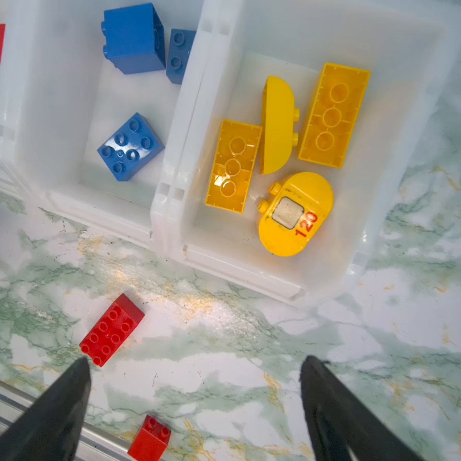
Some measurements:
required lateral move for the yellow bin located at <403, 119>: right
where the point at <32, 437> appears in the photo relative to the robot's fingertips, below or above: below
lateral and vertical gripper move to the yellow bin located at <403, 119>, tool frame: right 11.2cm, up 7.3cm
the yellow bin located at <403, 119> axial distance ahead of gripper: 8.2cm
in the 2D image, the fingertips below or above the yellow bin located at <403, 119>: below
